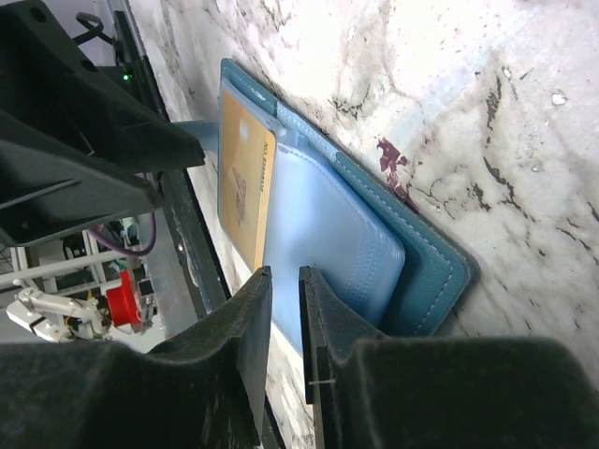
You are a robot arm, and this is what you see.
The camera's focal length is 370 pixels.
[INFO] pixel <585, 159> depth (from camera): 6.6 cm.
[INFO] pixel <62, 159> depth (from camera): 16.2 cm.
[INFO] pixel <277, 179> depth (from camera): 15.2 cm.
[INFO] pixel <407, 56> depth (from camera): 9.5 cm.
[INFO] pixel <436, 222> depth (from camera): 9.9 cm.
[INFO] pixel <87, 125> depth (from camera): 21.7 cm.
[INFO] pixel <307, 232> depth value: 14.2 cm.
